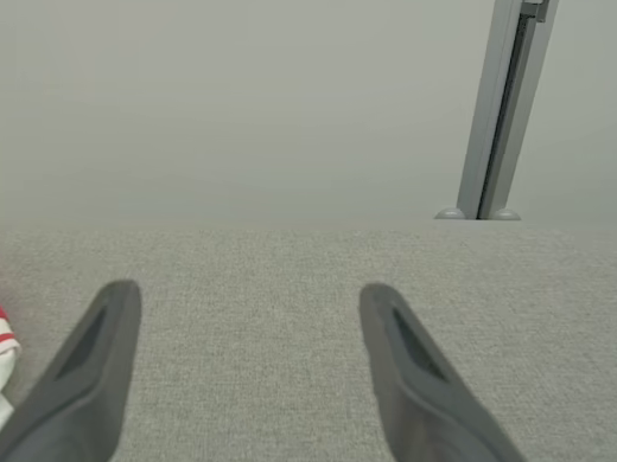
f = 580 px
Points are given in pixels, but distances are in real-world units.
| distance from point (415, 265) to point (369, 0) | 386 millimetres |
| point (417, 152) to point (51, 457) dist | 692 millimetres |
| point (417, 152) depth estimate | 729 millimetres |
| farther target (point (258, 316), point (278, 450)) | Point (258, 316) |
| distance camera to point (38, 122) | 695 millimetres |
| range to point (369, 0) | 646 millimetres |
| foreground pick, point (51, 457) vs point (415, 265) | Point (51, 457) |
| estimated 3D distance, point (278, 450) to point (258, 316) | 95 millimetres |
